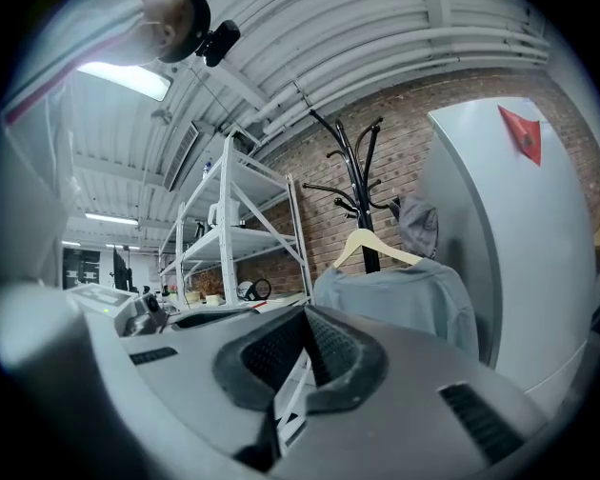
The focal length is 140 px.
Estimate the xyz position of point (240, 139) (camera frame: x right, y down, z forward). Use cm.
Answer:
(-68.2, -113.9, 137.4)

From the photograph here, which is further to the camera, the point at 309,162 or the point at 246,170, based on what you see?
the point at 309,162

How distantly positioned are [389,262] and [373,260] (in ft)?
1.539

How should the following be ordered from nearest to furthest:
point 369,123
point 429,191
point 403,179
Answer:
point 429,191 → point 403,179 → point 369,123

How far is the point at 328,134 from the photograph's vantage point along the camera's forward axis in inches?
42.98

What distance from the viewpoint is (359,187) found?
1.452 ft

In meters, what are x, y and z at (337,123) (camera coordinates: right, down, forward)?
(0.155, -0.489, 0.492)

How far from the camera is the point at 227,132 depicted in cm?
121.8

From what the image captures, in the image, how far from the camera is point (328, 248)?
1.029 m

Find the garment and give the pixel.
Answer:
(401,295)

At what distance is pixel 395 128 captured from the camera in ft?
2.536

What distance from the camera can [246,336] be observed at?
63 mm

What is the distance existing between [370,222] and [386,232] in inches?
19.05

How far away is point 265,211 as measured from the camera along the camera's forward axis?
56.28 inches

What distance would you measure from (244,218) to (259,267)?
1.860 ft

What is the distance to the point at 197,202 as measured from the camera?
105.5 cm

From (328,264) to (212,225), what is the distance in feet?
2.739

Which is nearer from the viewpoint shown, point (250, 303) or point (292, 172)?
point (250, 303)
